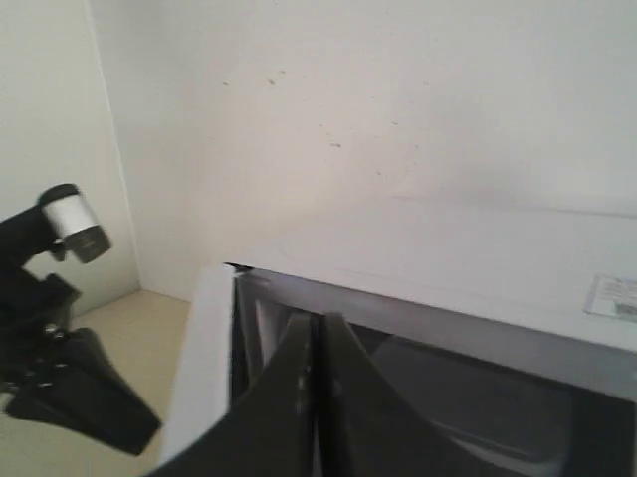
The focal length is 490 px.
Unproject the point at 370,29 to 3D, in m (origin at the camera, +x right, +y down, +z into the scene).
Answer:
(0.063, -0.222, 0.582)

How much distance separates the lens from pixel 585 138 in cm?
48.9

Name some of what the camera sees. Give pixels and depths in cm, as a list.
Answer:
- plain wall (398,99): 58.8 cm

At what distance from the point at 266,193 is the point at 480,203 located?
323 mm

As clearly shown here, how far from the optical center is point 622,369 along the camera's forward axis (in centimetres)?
26.0

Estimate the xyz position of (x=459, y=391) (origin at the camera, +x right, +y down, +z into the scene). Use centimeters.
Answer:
(12.8, 15.6, 44.4)

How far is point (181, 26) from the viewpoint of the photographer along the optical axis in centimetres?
74.6

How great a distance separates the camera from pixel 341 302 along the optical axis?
366 millimetres

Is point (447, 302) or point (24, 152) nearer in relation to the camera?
point (447, 302)

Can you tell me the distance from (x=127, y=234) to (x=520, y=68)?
0.762m

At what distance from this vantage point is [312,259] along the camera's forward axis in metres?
0.419

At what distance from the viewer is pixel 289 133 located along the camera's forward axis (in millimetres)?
693

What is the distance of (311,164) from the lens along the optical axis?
27.08 inches

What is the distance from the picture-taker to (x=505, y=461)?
1.199 ft

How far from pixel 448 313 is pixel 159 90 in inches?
26.36

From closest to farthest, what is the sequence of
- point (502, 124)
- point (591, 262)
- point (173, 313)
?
point (591, 262) < point (502, 124) < point (173, 313)

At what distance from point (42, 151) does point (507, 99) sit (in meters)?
0.713

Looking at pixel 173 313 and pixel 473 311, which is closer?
pixel 473 311
